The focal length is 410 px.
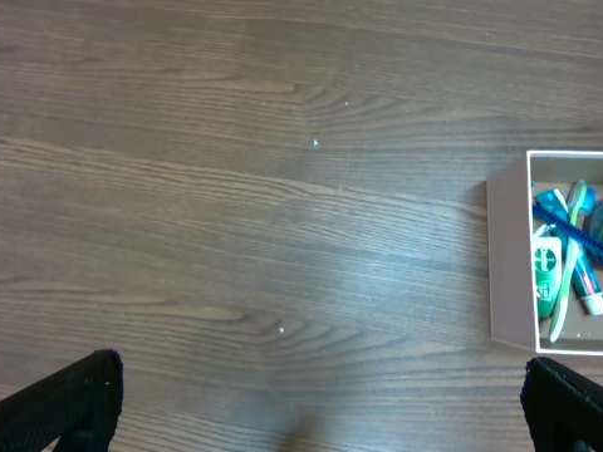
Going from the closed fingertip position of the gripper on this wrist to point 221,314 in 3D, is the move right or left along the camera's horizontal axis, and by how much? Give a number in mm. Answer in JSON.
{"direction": "left", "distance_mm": 95}

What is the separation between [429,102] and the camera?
49.2 cm

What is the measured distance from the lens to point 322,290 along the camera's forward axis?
0.464m

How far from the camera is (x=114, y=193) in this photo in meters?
0.502

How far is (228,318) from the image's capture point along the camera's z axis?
46.7cm

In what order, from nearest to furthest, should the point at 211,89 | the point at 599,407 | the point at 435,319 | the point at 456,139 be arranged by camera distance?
the point at 599,407 → the point at 435,319 → the point at 456,139 → the point at 211,89

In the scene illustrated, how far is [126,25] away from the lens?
21.22 inches

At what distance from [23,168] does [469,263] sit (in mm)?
546

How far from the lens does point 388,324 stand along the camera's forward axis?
45.3cm

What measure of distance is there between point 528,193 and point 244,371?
346 millimetres

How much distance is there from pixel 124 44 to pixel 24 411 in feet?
1.850

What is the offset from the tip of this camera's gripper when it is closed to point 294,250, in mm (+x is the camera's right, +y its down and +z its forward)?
(-12, -6, 380)

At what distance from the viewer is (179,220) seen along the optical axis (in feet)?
1.609

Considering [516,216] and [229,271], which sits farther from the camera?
[229,271]

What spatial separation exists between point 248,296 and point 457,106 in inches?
13.42

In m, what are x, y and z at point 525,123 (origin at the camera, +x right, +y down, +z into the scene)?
(0.274, -0.125, 0.479)

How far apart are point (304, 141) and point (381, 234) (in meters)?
0.145

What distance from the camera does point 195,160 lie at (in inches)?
19.75

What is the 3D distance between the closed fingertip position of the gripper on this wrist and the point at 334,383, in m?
0.380

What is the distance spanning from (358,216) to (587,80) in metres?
0.335

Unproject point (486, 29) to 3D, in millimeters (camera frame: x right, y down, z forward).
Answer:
(236, -251, 503)

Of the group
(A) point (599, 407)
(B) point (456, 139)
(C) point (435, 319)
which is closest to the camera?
(A) point (599, 407)

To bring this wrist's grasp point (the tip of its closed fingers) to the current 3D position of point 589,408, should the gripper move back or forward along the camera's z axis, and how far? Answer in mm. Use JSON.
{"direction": "back", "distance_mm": 27}

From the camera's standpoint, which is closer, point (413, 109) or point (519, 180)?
point (519, 180)

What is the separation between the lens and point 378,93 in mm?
499

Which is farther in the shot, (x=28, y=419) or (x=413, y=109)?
(x=413, y=109)

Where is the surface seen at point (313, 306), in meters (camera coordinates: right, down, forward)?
(0.014, 0.092, 0.462)
